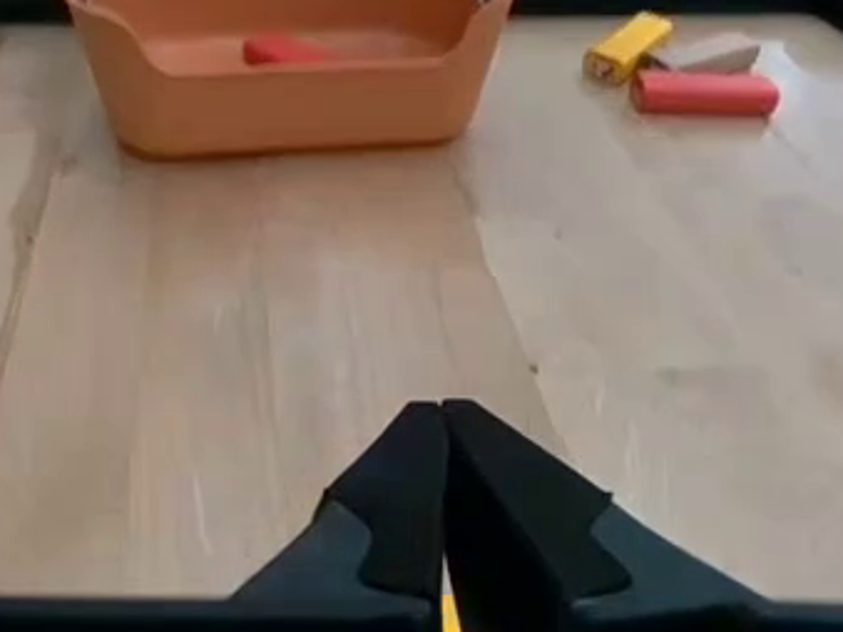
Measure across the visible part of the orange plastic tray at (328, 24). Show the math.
Physical size ≈ 18.3 cm
Edge pixels: (79, 29), (504, 22)
Size in pixels = √((504 − 79)² + (29 − 22)²) = 425 px
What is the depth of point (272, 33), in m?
0.463
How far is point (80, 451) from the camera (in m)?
0.257
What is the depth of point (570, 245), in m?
0.347
